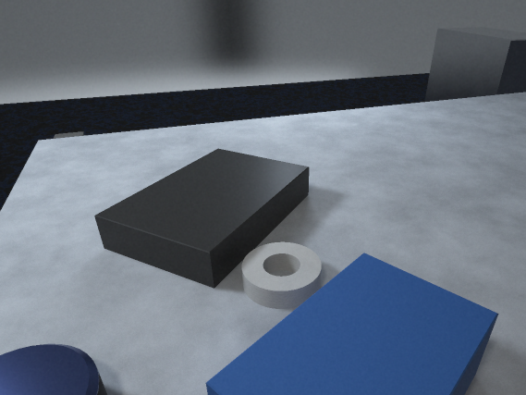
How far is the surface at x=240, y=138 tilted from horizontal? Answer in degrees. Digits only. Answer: 0
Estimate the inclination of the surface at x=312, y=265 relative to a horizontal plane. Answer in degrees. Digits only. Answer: 0
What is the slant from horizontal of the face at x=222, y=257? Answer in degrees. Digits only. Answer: 90
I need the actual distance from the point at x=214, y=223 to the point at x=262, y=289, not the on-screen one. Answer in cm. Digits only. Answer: 8
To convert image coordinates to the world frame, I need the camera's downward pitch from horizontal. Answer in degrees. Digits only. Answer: 28
